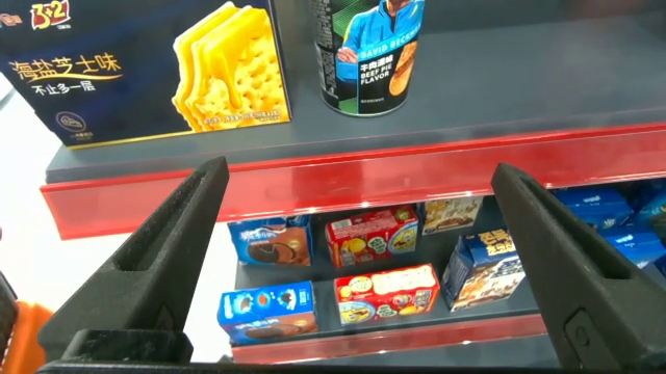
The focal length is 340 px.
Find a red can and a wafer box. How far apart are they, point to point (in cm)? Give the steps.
Red can: at (376, 235), depth ≈ 60.4 cm
Wafer box: at (132, 71), depth ≈ 22.6 cm
Gap in the image plane ≈ 26.5 cm
Depth gap = 60.4 - 22.6 = 37.8 cm
Straight-line distance = √(gap in the image plane² + depth gap²) = √(26.5² + 37.8²) = 46.2 cm
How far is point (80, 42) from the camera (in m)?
0.21
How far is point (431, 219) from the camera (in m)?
0.65
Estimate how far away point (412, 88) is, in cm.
28.6
